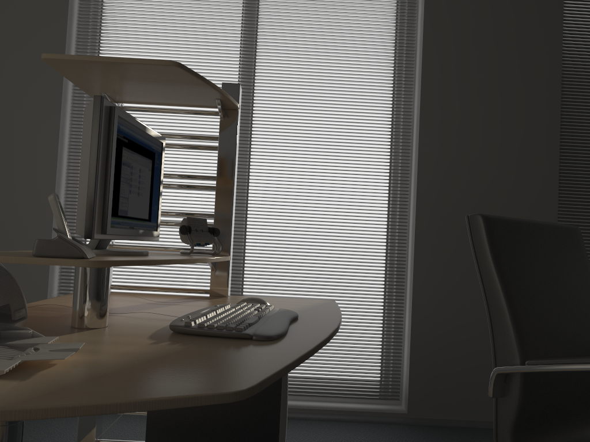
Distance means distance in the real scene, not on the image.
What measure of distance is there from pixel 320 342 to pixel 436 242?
1854 millimetres

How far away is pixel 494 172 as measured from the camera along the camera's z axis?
287 centimetres

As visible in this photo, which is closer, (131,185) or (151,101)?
(131,185)

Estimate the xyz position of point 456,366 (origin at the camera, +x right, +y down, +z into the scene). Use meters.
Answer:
(0.89, 0.81, 2.82)

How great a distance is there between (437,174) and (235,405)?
5.78 ft

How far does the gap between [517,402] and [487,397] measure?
1.86m

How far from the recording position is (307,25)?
2.98 meters

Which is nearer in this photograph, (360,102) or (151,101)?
(151,101)

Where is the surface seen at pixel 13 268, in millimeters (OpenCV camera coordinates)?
(-1540, 260, 2796)

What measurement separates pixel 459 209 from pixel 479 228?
1.68 metres

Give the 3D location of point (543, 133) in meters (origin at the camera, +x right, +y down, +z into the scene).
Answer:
(1.40, -0.49, 2.88)

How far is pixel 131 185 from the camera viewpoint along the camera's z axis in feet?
5.00

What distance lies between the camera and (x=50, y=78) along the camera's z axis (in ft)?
9.34

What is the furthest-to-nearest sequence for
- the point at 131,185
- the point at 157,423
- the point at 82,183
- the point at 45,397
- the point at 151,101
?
the point at 151,101 > the point at 157,423 > the point at 131,185 > the point at 82,183 > the point at 45,397

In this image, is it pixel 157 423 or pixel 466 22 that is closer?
pixel 157 423

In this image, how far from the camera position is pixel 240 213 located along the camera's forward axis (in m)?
2.89

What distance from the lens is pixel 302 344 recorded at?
3.63 feet

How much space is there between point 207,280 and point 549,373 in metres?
2.12

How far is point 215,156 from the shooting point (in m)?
2.90

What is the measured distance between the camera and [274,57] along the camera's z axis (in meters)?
3.06

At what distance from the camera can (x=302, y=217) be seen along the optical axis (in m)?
3.02

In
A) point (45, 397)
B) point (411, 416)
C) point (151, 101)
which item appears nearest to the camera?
point (45, 397)

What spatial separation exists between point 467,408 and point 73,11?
3150 millimetres
